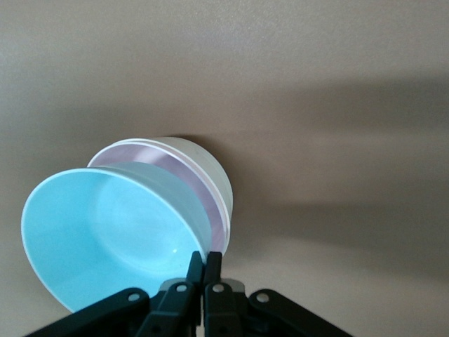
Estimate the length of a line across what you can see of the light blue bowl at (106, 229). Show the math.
Physical size ≈ 10.9 cm
Edges: (25, 250), (205, 213)
Size in pixels = √((205 − 25)² + (250 − 213)²) = 184 px
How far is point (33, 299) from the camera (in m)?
0.389
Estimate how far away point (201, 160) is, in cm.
19.7
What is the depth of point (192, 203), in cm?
15.6
